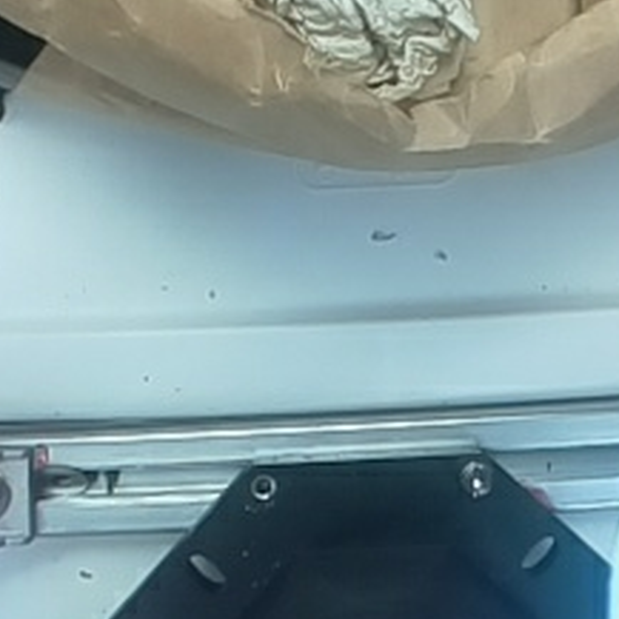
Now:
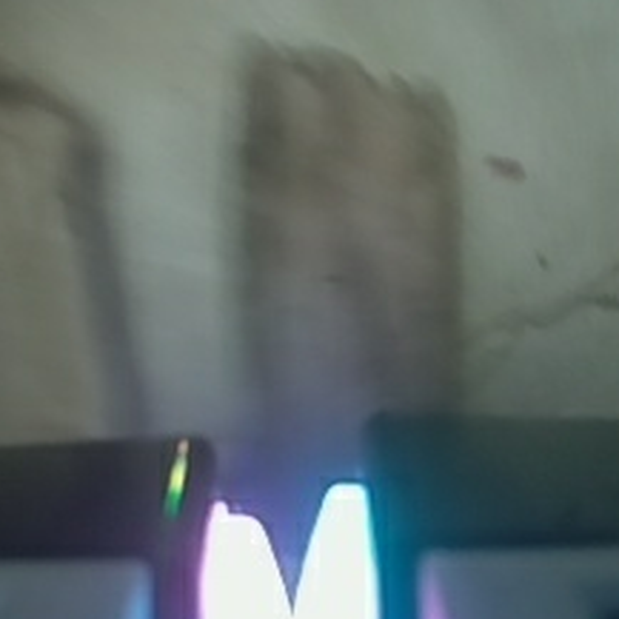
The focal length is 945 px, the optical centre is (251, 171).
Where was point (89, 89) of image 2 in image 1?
out of view
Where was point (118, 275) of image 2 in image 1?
out of view
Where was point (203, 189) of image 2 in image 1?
out of view
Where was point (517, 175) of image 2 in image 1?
out of view
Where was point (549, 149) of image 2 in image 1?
out of view
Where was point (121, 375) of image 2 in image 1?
out of view
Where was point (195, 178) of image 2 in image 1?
out of view
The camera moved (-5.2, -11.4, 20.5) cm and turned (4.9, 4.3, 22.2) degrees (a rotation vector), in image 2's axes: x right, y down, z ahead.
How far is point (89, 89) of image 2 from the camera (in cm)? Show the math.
In image 1: out of view, so can't triangulate
Depth ≈ 10.0 cm
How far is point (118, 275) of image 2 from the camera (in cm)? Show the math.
In image 1: out of view, so can't triangulate
Depth ≈ 9.8 cm
